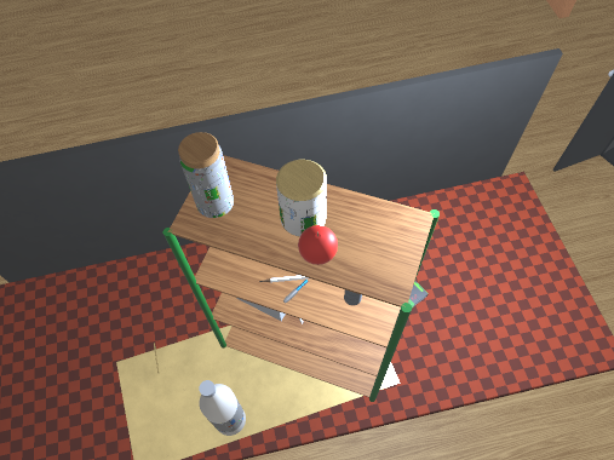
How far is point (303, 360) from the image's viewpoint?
132.2 centimetres

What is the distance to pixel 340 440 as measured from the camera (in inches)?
78.74

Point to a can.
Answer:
(302,195)

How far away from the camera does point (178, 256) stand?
3.002 ft

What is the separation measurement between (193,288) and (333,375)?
1.525 feet

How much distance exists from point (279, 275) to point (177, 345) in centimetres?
48.2

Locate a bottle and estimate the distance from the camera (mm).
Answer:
(222, 408), 1062 mm

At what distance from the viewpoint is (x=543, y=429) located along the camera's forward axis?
2.01 m

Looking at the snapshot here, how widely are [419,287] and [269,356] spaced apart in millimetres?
434

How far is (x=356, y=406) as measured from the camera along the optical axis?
126.8cm

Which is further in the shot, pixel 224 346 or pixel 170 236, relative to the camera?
pixel 224 346

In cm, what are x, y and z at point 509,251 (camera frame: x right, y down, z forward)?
(55.3, 5.9, 147.7)

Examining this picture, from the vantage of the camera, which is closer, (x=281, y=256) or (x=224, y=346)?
(x=281, y=256)

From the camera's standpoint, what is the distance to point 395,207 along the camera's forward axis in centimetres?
87.4

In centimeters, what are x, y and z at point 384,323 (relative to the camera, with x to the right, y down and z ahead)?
(14.1, 17.2, 97.0)

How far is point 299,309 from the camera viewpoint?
3.241 feet

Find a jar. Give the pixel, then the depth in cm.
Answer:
[206,174], 76.7 cm

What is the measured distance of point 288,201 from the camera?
0.77 metres

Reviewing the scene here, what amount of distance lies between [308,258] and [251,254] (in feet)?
0.33

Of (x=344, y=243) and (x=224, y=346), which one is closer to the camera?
(x=344, y=243)
